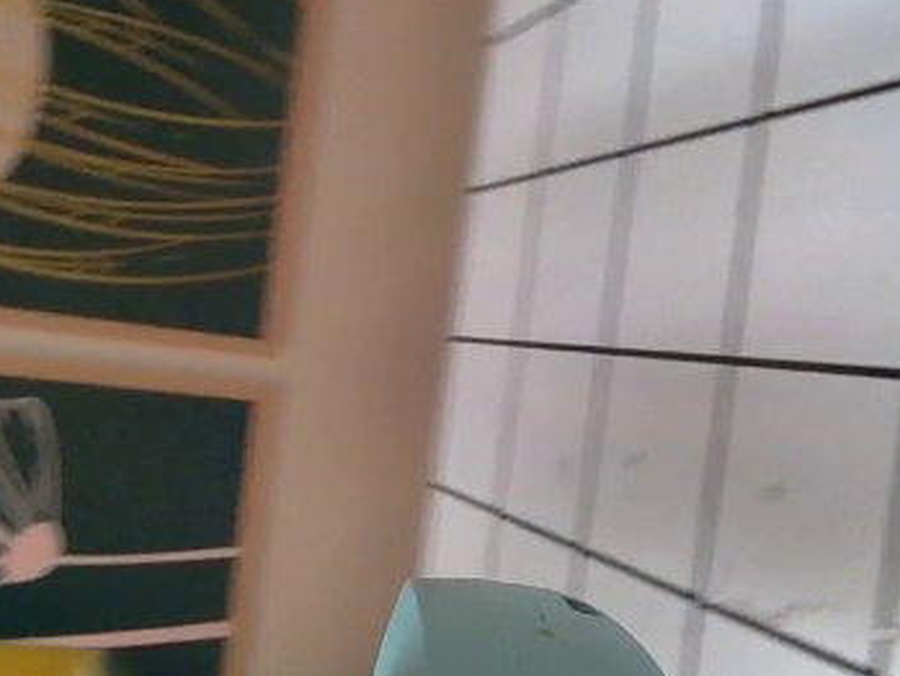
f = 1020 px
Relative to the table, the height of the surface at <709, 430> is 0.0cm.
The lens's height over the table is 26.1cm.
